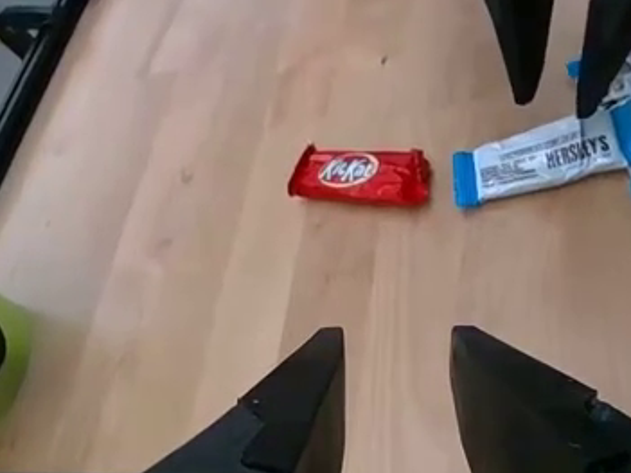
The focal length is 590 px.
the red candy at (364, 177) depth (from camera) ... 32.3 centimetres.
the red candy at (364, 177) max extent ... 8.0 centimetres.
